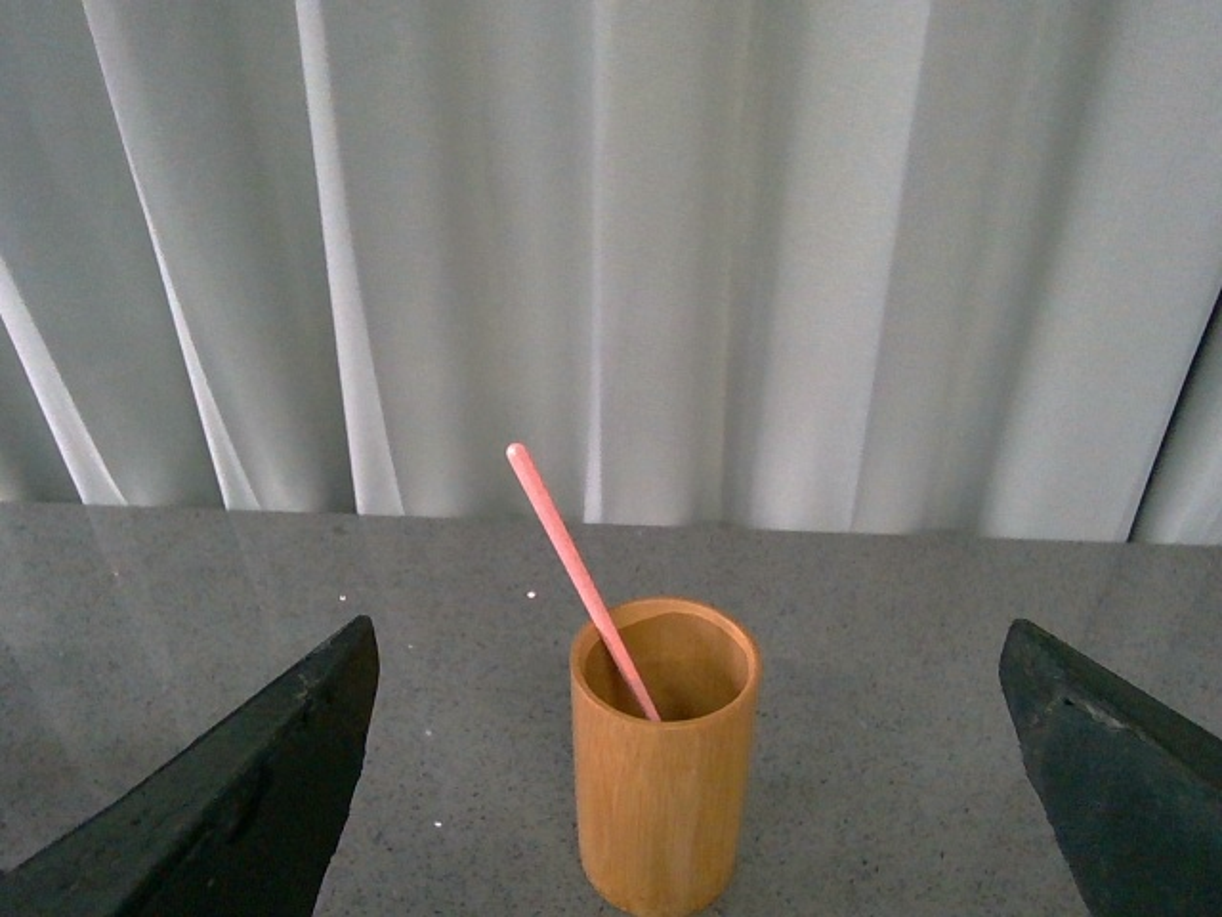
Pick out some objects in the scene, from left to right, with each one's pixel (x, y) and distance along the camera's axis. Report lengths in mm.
pink straw: [518, 455]; 324 mm
orange cup: [659, 805]; 313 mm
white curtain: [930, 264]; 525 mm

